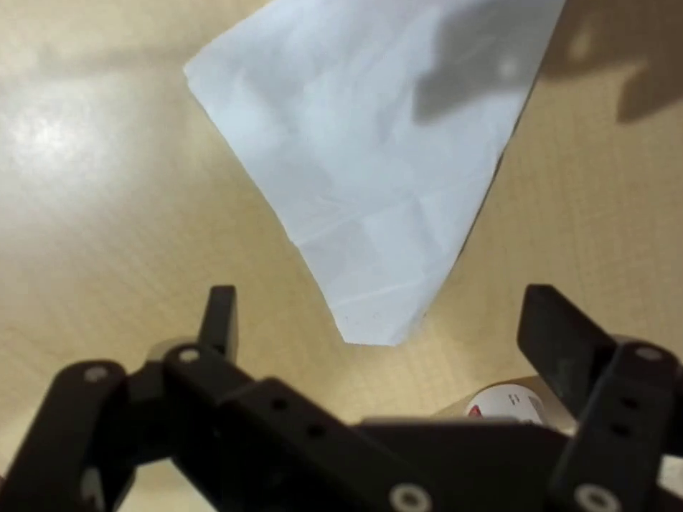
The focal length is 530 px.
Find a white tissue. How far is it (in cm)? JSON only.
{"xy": [361, 89], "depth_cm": 25.8}
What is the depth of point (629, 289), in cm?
30.4
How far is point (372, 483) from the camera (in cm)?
7.2
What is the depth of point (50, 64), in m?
0.260
